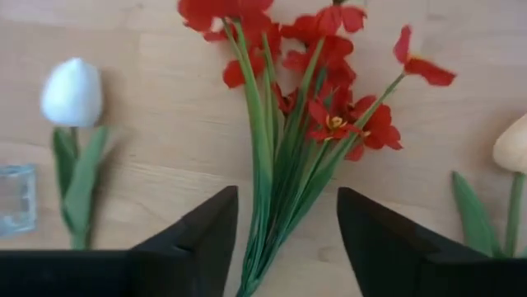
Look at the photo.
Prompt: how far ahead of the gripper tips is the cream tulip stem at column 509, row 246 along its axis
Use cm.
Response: 3.2 centimetres

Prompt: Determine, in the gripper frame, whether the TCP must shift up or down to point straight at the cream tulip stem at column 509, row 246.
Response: down

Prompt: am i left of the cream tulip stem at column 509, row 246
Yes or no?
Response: yes

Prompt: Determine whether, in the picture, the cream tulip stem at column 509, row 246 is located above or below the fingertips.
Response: below

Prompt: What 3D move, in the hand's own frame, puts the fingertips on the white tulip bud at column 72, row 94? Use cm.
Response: 13.8 centimetres left, then 2.9 centimetres up, then 8.0 centimetres forward

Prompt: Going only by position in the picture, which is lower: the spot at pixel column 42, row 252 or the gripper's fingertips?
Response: the spot at pixel column 42, row 252

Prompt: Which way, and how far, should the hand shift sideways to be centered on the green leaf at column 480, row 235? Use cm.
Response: 12.1 centimetres right

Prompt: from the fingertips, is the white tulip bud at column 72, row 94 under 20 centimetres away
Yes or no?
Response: yes

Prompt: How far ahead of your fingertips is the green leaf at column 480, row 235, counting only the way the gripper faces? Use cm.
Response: 3.7 centimetres

